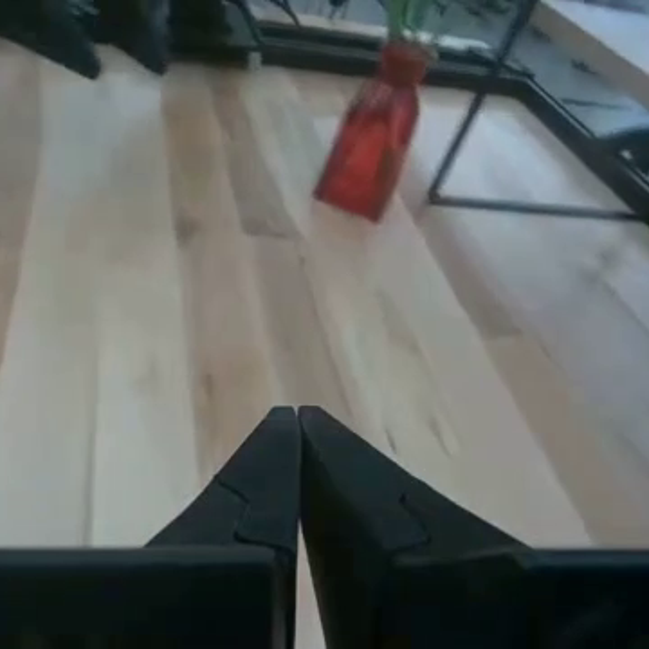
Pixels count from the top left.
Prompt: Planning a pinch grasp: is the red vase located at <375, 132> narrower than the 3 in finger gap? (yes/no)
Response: Yes

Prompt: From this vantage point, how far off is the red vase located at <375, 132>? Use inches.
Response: Depth: 15.2 in.

